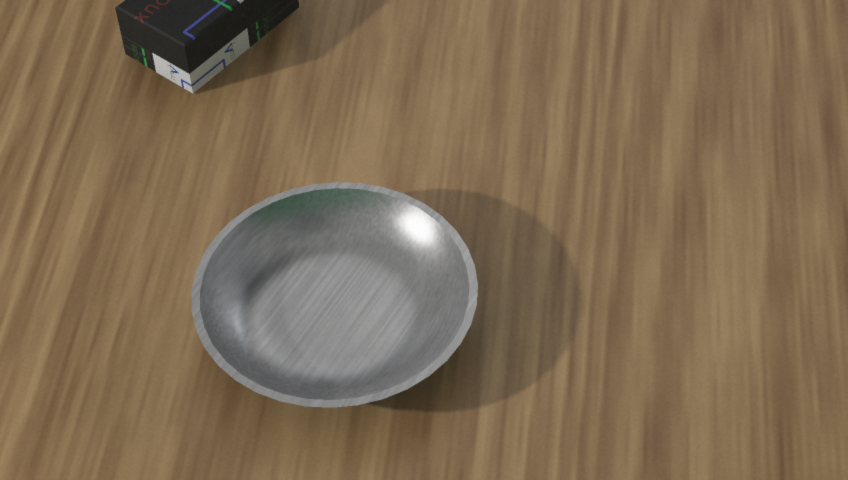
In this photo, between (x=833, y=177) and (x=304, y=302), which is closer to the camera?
(x=304, y=302)

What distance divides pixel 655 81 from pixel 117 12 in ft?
0.724

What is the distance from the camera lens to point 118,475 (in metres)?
0.511

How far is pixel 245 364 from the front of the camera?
1.729 feet

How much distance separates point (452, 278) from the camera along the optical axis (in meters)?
0.547

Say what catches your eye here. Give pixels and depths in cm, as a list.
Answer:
- bowl (334,294): 55.4 cm

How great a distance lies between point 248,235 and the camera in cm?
56.0

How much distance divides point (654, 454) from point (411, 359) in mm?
89

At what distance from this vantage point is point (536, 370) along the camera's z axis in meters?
0.536

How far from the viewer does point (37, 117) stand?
0.620 m

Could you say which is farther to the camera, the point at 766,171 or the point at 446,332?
the point at 766,171

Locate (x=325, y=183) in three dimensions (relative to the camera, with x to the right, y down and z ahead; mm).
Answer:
(-36, -21, 570)

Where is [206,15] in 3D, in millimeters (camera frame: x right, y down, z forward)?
(-87, -90, 617)

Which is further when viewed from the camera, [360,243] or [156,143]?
[156,143]

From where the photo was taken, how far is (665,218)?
580 millimetres

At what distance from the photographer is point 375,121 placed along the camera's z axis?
0.616m

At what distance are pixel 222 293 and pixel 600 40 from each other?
20.3 centimetres

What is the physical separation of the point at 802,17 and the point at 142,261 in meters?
0.295
